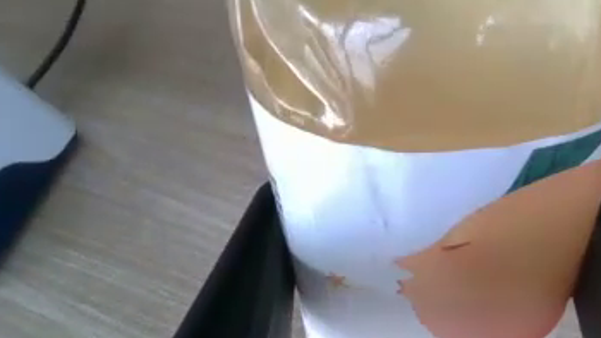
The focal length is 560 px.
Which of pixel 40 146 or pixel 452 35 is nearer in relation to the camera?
pixel 452 35

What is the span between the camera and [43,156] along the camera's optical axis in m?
0.324

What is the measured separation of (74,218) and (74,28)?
147mm

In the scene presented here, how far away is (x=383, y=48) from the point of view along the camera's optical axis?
0.077 m

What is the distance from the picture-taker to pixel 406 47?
7.6 cm

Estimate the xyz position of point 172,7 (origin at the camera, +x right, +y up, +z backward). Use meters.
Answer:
(-0.079, 0.102, -0.381)

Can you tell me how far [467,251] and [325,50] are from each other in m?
0.040

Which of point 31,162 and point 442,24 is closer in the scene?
point 442,24

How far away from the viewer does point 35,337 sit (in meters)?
0.274

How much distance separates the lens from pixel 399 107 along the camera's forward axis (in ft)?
0.259

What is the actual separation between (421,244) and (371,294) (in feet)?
0.054

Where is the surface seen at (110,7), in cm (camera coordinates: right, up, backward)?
(-12.1, 10.5, -39.7)

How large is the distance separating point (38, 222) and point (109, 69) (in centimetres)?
10.5

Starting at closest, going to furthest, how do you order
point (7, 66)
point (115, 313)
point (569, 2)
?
point (569, 2) < point (115, 313) < point (7, 66)

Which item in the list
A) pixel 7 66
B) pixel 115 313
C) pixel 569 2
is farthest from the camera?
pixel 7 66

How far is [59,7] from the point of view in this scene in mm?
410

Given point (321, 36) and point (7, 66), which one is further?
point (7, 66)

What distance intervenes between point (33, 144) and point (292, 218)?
0.847 feet

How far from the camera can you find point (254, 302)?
10.1 cm

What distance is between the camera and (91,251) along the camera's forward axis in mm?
293

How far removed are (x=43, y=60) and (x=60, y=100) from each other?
32mm

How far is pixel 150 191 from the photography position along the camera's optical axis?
0.304 meters

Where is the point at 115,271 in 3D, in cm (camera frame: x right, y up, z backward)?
(-8.8, -5.0, -28.3)
